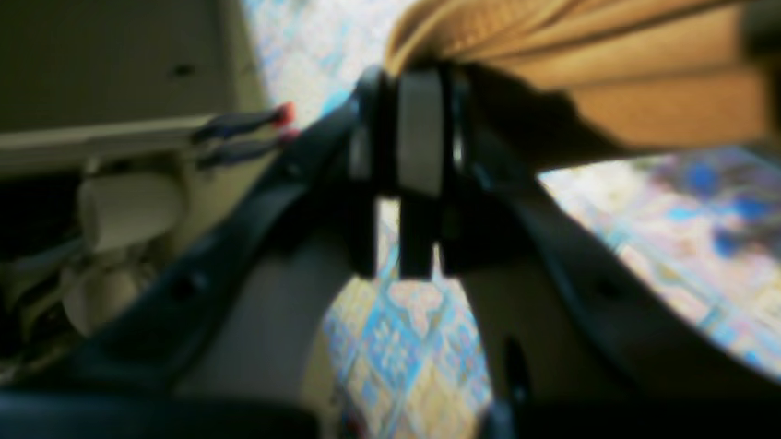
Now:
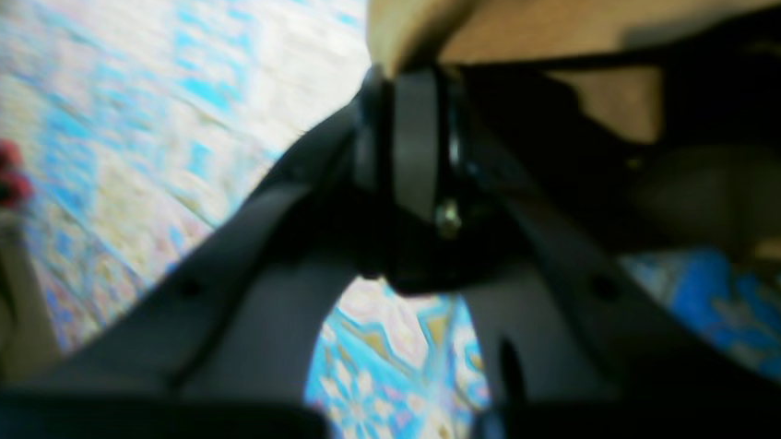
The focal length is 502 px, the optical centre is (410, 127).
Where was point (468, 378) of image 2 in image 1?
hidden
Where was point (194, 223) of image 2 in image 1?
hidden
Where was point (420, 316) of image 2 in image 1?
[730, 338]
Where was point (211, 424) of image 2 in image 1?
on the gripper
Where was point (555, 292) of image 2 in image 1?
on the gripper
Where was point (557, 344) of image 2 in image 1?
on the gripper
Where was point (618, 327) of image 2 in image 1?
on the gripper
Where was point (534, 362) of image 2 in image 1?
on the gripper
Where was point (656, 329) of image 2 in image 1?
on the gripper
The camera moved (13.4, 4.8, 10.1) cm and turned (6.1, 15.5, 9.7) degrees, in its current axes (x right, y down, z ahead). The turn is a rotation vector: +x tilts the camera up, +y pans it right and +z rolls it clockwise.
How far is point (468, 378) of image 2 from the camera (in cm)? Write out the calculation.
Match in image 1: hidden, so can't triangulate
Depth: about 24.5 cm
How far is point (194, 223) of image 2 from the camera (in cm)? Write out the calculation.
Match in image 1: hidden, so can't triangulate
Depth: about 34.6 cm
